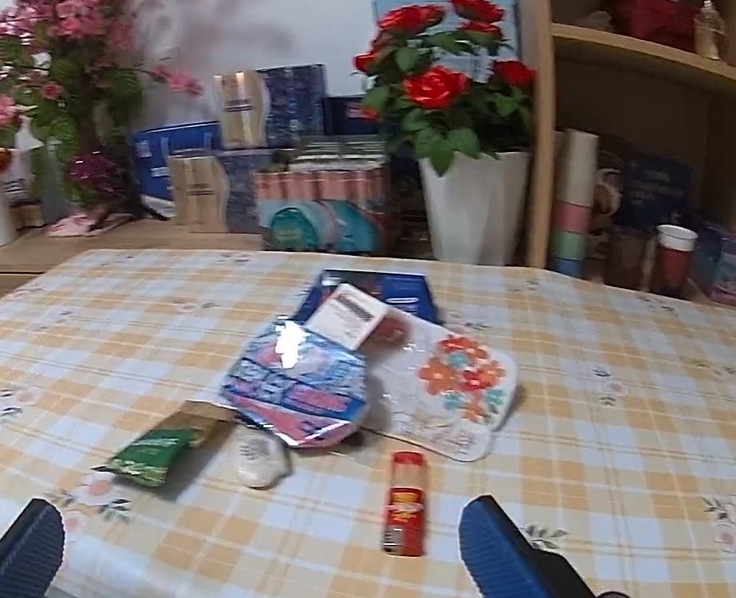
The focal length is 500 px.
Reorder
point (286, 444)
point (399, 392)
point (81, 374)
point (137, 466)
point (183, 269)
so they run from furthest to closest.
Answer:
point (183, 269)
point (81, 374)
point (399, 392)
point (286, 444)
point (137, 466)

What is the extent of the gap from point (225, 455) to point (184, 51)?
3.496ft

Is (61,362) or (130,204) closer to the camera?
(61,362)

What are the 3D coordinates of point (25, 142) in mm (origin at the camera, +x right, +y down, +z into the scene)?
(-918, -482, 1098)

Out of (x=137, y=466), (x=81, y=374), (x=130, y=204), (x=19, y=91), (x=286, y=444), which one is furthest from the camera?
(x=130, y=204)

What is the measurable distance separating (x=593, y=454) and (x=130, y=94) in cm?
117.3

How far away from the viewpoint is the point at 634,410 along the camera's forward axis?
0.391m

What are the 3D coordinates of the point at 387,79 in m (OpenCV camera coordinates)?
(0.040, -0.313, 0.661)

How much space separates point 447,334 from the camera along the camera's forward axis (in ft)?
1.354

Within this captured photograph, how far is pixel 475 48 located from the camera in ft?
2.316

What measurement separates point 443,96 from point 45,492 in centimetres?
58.4

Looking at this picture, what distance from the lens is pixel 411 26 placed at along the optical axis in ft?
1.922

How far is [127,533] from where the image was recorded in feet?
0.829

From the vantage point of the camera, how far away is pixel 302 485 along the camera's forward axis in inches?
12.07

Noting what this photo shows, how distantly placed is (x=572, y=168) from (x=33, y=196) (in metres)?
1.280

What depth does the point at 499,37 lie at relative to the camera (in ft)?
2.117

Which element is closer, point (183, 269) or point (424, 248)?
point (183, 269)

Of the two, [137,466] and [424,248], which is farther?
[424,248]

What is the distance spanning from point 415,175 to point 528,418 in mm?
634

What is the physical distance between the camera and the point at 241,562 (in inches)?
9.59

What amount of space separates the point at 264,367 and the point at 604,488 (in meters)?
0.275

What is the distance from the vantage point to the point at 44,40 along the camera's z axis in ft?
2.801

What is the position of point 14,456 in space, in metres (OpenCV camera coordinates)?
(-0.275, 0.120, 0.304)
